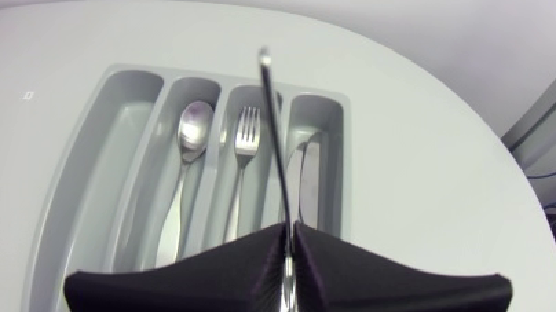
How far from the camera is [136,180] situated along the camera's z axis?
0.862ft

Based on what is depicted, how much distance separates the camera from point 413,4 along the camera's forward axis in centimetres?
46.9

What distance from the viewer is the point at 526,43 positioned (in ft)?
1.518

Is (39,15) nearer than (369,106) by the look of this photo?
No

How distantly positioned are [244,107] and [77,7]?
46.6 centimetres

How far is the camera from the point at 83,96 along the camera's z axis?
0.370 metres

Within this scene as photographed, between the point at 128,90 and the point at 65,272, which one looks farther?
the point at 128,90

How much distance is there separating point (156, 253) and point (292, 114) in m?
0.204

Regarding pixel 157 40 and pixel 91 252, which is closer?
pixel 91 252

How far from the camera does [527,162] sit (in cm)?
38.3

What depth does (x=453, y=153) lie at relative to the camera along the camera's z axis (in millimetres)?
381

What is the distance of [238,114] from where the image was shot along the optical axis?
34.4 centimetres

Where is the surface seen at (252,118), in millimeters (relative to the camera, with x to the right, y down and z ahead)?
(-28, -41, 346)

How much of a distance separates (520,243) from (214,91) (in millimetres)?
438

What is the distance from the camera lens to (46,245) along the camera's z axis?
22.8 cm

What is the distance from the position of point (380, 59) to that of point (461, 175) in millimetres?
223

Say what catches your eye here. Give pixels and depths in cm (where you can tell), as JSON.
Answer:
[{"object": "knife", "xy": [277, 138]}, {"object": "organizer", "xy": [124, 92], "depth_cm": 34.4}, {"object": "fork", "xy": [247, 156], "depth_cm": 33.6}]

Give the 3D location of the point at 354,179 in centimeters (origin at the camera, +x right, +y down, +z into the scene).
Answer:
(8.6, 2.7, 34.5)
